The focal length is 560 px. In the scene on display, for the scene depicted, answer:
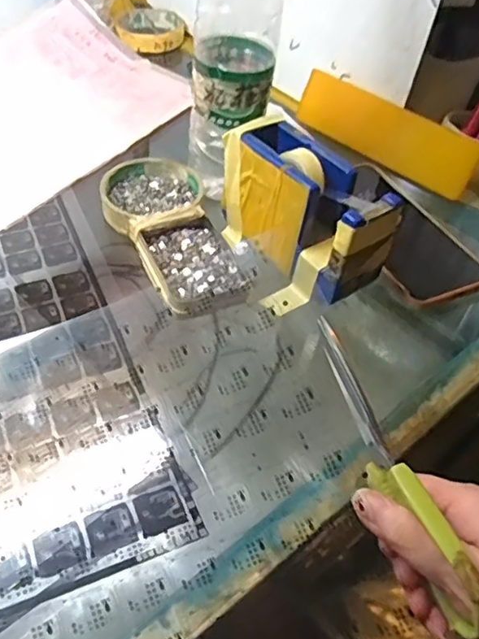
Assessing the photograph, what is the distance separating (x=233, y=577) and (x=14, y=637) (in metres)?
0.107

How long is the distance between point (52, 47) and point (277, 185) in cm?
39.8

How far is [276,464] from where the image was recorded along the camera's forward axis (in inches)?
11.79

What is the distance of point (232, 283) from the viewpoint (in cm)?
41.0

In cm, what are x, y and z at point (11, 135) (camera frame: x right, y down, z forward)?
(-23.3, -18.8, 56.3)

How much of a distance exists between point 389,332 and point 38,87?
0.469m

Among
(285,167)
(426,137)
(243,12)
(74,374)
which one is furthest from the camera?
(426,137)

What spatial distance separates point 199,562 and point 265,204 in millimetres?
251

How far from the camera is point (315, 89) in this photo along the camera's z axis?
0.594m

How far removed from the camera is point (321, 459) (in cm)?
29.4

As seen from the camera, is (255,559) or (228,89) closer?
(255,559)

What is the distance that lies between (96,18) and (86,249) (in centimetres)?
38.3

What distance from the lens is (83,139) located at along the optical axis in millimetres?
562

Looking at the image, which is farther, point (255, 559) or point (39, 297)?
point (39, 297)

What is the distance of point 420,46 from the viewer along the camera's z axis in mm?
506

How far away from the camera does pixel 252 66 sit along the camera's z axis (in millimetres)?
464

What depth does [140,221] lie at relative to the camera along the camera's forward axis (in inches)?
17.12

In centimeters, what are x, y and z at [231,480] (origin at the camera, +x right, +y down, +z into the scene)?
(-0.5, 8.7, 30.0)

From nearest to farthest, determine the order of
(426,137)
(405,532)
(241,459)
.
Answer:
(405,532) → (241,459) → (426,137)

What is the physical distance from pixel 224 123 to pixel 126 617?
34.6 cm

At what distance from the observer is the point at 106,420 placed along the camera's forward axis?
0.333 meters

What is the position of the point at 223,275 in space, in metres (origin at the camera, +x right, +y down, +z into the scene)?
(-0.013, -0.032, 0.415)

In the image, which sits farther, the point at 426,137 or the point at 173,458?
the point at 426,137
